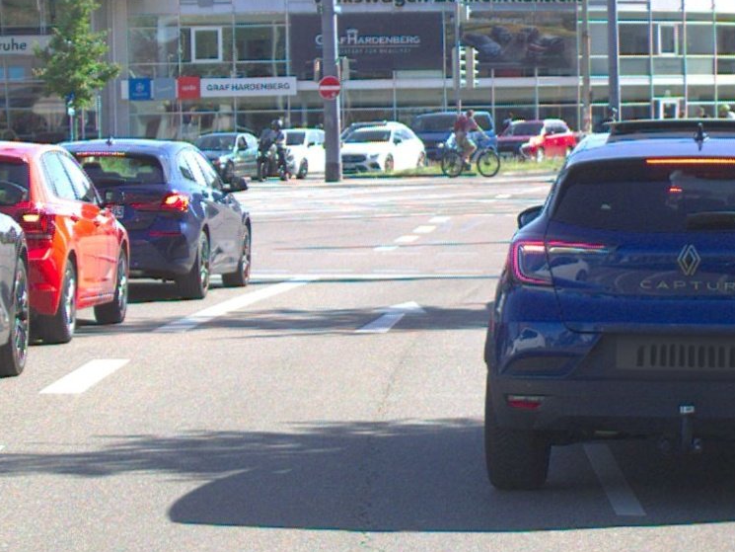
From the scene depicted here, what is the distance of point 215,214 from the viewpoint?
30264 millimetres

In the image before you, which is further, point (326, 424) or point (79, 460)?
point (326, 424)

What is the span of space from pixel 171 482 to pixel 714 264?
2753 millimetres

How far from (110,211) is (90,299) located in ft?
3.58

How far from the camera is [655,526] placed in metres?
13.5

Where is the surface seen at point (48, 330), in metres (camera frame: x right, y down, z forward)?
(-1.98, 0.33, 20.97)

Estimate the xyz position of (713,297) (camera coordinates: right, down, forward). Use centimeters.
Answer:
(140, 9, 1372)

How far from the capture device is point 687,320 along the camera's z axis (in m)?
13.8

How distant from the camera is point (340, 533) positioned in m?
13.2

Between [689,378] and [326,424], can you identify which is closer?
[689,378]

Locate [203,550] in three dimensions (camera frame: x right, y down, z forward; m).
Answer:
(-0.60, 1.00, 12.47)

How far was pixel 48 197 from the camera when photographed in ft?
65.6

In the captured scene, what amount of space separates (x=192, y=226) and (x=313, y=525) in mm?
16618

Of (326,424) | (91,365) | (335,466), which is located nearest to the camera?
(335,466)

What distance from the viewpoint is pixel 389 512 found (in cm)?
1396

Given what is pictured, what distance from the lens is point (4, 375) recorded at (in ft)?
68.8

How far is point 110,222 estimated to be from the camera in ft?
80.6

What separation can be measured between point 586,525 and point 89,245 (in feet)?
35.7

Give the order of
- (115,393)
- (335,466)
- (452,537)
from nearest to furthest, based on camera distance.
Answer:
(452,537) → (335,466) → (115,393)

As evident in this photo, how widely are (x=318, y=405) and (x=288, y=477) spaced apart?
376cm

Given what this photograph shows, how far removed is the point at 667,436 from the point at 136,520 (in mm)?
2232

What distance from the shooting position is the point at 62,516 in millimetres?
13566
